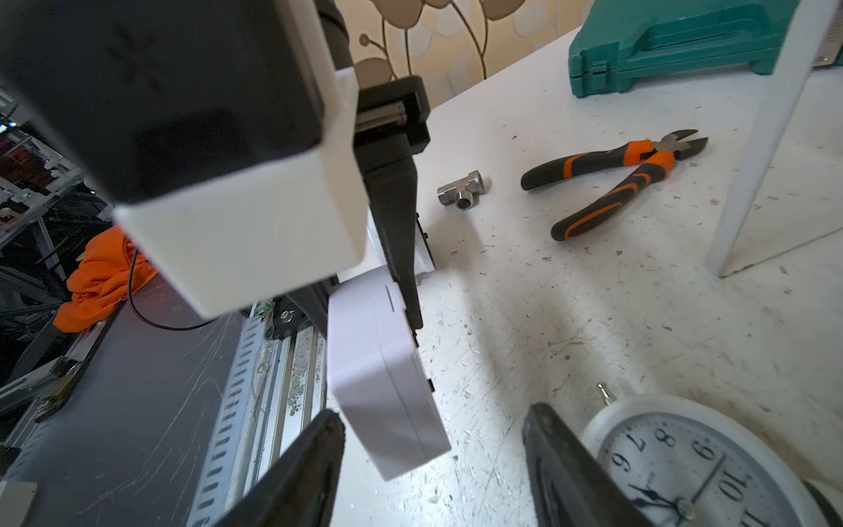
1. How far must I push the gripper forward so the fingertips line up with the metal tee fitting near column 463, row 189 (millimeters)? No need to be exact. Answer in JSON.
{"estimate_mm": 261}
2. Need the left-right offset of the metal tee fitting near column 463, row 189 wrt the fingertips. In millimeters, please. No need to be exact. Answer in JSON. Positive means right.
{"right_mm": 36}
